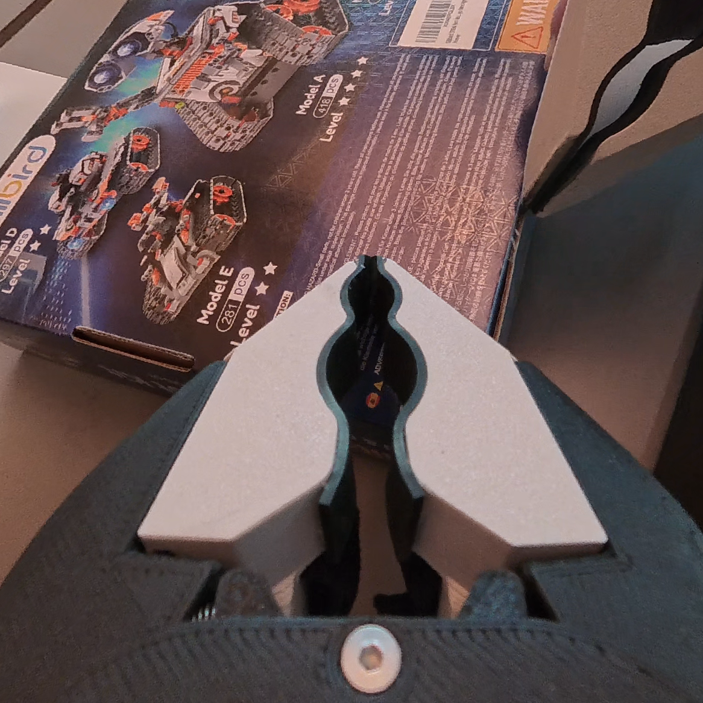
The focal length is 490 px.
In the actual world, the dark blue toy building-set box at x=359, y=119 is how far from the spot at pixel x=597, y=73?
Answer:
Approximately 8.5 cm.
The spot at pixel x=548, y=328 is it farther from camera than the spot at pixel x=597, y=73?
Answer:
Yes.
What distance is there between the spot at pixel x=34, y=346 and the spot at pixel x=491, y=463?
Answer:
Approximately 20.6 cm.
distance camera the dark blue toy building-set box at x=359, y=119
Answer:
Approximately 17.6 cm.
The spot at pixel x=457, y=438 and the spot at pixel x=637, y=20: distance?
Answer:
Approximately 11.5 cm.
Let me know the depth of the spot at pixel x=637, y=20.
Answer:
Approximately 11.2 cm.
